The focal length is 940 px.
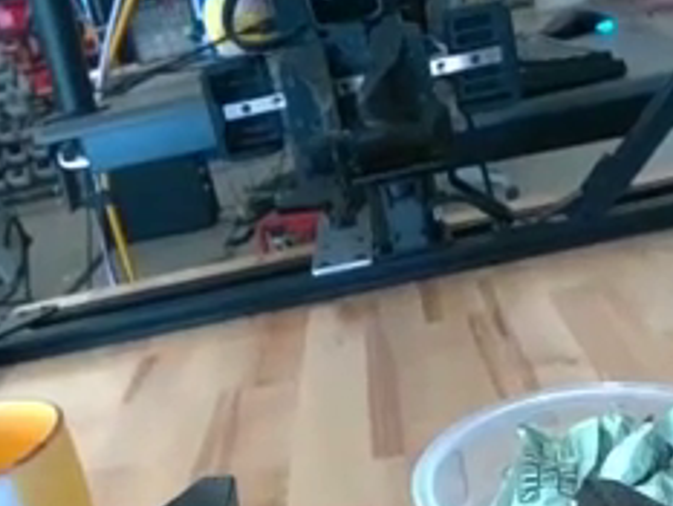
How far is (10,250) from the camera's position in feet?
11.430

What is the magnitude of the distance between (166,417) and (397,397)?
4.65 inches

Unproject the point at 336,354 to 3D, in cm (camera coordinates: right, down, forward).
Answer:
(0.0, 5.3, 48.4)

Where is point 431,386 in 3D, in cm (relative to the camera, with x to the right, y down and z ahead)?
(4.3, 6.2, 42.8)

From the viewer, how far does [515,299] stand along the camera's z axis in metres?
0.497

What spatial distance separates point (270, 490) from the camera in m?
0.379

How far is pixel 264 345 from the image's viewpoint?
20.19 inches

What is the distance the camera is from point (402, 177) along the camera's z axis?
70.8cm

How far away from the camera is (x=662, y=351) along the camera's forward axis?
0.415 meters

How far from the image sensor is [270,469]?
0.393 metres

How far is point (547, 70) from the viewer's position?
37.18 inches

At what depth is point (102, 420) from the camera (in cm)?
47.3

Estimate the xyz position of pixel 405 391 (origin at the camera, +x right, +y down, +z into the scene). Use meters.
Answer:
(0.032, 0.065, 0.430)
